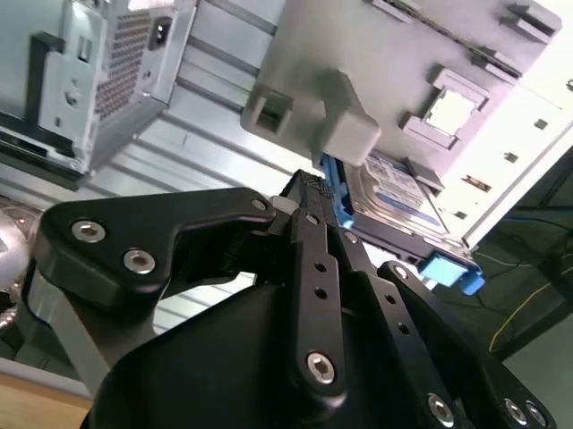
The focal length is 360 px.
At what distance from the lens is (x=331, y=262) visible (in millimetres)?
103

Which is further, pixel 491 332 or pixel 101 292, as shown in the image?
pixel 491 332

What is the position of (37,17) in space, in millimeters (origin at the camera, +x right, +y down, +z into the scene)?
(-124, -97, 175)

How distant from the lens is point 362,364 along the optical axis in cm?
8.0

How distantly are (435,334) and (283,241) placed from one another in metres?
0.05

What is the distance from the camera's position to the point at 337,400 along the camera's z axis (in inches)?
2.41

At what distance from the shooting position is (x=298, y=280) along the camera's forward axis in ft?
0.29

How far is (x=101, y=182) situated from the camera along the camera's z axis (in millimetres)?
404

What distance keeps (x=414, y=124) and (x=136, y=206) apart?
30.7cm

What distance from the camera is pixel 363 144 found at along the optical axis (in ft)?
0.70

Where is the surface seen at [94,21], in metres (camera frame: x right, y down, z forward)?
(-0.088, -0.089, 0.163)

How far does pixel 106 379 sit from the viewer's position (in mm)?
58

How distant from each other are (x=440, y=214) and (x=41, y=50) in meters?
0.28

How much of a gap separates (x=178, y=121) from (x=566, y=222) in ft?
4.68

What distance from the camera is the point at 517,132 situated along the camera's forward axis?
0.35 m

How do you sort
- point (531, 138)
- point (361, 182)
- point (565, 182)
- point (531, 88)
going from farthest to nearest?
point (565, 182) > point (531, 138) > point (531, 88) > point (361, 182)

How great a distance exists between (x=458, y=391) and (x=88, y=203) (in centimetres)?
10.5

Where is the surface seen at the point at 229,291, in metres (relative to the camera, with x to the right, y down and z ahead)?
(-0.077, 0.110, 0.489)

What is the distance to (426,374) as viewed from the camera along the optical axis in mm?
75

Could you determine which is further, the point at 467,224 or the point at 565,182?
the point at 565,182

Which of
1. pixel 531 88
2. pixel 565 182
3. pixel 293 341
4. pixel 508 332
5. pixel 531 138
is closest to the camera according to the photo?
pixel 293 341

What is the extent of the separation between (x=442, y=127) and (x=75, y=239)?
33.7 cm

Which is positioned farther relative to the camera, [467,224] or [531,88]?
[467,224]
